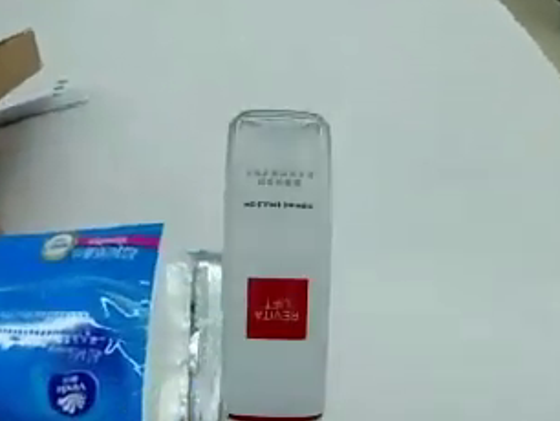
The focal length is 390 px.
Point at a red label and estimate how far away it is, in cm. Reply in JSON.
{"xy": [275, 299], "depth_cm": 9.3}
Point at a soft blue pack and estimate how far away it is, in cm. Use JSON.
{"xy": [35, 345], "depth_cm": 12.5}
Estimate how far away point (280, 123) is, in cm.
9.4
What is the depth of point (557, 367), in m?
0.166
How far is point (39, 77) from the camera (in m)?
0.338
